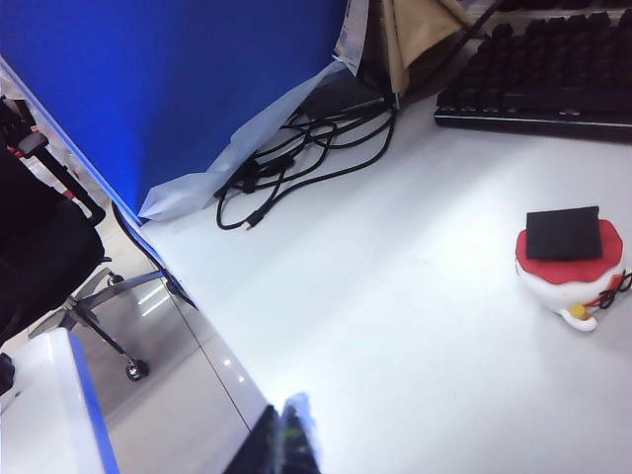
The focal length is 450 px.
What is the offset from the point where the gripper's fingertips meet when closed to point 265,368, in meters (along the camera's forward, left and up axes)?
(0.231, 0.032, -0.060)

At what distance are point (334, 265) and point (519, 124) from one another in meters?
0.202

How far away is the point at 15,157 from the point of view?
4.186ft

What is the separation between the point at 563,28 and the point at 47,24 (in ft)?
1.564

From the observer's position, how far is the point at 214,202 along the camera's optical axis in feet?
1.787

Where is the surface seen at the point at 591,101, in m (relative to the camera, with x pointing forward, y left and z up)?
(0.345, -0.206, 0.103)

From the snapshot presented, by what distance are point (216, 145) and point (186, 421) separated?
940 mm

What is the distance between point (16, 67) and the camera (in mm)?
416

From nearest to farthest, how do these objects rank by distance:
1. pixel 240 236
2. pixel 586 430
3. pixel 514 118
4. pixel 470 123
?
pixel 586 430, pixel 514 118, pixel 470 123, pixel 240 236

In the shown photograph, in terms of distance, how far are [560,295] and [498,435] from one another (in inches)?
3.14

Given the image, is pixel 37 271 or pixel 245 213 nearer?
pixel 245 213

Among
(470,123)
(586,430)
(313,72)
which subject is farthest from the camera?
(313,72)

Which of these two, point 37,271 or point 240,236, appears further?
point 37,271

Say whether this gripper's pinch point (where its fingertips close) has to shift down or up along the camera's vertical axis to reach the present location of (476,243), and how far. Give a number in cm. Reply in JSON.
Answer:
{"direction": "up", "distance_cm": 3.1}

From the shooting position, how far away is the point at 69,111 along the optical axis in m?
0.455

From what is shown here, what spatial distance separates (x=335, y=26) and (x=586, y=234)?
1.458ft

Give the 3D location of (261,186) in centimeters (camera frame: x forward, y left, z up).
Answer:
(52.0, 7.0, 5.7)

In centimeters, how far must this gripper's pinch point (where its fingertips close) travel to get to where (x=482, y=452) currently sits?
17.8

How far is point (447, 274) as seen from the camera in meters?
0.321

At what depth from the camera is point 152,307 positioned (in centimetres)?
168.1

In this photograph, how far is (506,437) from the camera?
23.0cm

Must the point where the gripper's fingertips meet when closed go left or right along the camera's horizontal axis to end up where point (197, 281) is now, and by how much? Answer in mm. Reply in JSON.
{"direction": "left", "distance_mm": 112}

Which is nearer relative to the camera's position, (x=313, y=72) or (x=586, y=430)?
(x=586, y=430)

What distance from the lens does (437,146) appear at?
44.0 centimetres

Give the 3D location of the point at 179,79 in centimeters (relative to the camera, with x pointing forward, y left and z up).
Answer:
(50.1, 15.8, 17.3)

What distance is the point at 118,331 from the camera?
1.657 metres

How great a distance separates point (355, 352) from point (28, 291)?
114.4cm
